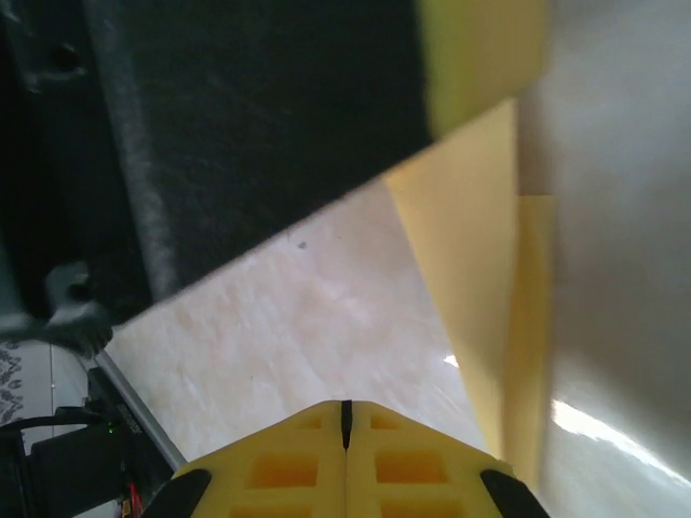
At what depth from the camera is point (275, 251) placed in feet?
0.635

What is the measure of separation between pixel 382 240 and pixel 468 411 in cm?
6.2

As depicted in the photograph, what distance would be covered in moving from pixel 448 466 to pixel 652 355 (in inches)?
2.47

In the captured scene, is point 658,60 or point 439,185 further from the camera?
point 439,185

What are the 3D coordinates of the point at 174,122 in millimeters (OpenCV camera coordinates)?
(-17, -14, 42)

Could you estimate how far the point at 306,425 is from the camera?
80mm

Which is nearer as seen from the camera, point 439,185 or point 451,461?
point 451,461

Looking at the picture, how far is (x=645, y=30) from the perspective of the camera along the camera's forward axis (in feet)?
0.301

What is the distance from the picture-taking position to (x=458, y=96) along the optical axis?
0.045 m

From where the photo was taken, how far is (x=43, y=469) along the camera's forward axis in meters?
0.301

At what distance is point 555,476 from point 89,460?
0.336 m

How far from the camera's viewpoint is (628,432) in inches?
3.94

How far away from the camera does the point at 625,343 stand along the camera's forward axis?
3.90 inches

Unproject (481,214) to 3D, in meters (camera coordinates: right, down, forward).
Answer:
(0.039, -0.014, 0.122)

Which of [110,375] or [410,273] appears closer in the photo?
[410,273]

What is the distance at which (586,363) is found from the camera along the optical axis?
10.5 cm

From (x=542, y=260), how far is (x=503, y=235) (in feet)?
0.041

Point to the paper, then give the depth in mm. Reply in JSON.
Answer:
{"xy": [475, 270], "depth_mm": 125}
